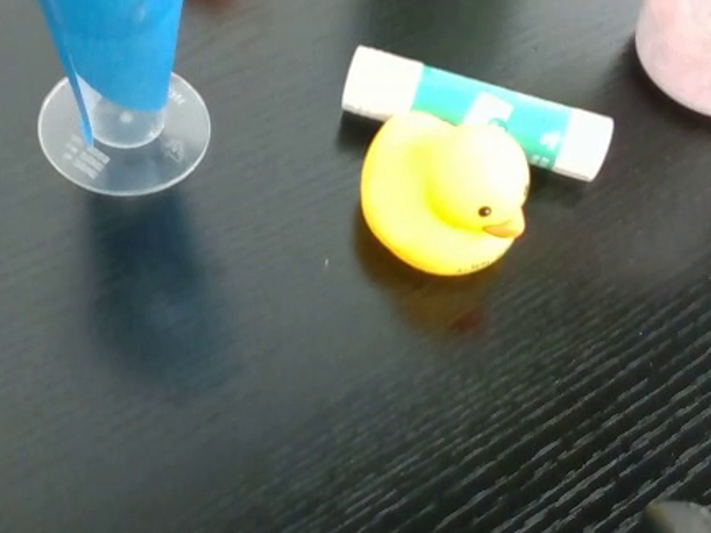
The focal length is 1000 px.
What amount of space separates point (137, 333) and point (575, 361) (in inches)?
4.96

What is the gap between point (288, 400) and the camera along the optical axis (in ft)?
0.89

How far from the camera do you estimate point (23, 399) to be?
10.31 inches

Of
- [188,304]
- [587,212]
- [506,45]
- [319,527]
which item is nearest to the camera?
[319,527]

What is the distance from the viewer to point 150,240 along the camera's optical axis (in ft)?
0.97

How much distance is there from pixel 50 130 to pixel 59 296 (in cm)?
6.0

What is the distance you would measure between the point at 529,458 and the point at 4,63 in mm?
207

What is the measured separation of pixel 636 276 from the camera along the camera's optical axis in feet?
1.02

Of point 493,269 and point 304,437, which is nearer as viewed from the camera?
point 304,437

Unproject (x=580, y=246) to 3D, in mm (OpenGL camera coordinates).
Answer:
(70, 6, -316)

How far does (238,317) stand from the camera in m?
0.28

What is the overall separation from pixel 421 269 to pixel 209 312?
0.212 ft

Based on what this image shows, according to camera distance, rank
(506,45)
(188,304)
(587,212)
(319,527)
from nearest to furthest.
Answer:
(319,527), (188,304), (587,212), (506,45)

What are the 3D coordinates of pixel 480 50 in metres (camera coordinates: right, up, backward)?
(0.044, 0.076, -0.360)

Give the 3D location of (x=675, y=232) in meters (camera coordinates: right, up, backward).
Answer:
(0.102, 0.011, -0.324)

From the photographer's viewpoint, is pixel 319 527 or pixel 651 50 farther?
pixel 651 50

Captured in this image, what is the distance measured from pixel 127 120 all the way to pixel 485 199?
108 millimetres

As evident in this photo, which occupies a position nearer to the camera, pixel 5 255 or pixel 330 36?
pixel 5 255

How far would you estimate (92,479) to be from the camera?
0.25 meters

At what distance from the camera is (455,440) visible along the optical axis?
27.2 cm

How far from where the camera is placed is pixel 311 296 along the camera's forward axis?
0.29m

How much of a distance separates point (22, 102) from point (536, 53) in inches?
6.95

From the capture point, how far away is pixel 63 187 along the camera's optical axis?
30.3 centimetres
